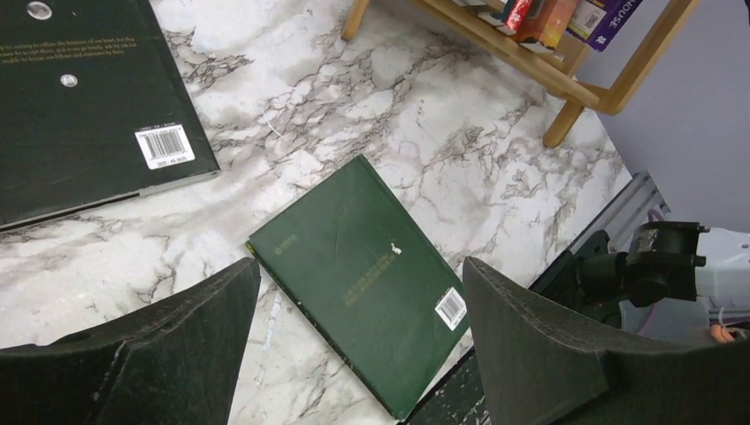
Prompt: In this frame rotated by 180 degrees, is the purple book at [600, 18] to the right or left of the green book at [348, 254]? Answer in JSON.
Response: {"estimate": "left"}

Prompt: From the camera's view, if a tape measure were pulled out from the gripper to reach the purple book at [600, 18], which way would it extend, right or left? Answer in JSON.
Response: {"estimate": "right"}

